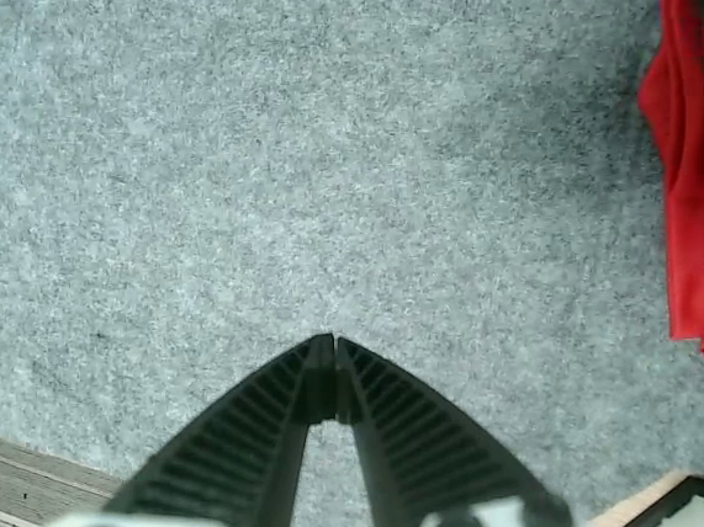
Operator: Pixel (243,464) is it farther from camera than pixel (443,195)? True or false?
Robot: False.
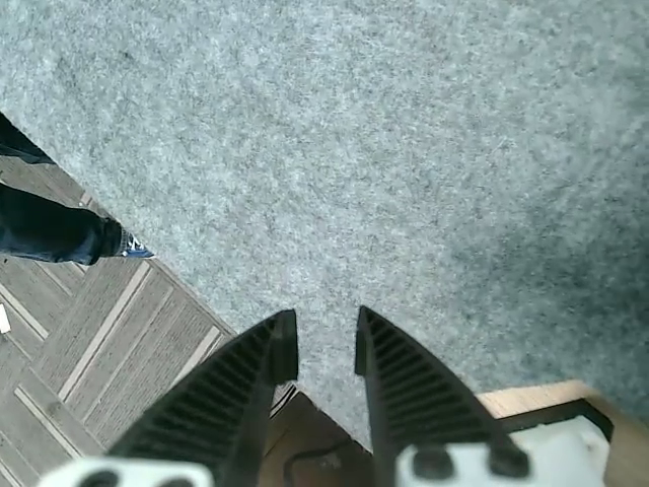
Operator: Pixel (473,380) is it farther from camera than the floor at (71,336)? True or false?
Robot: False.
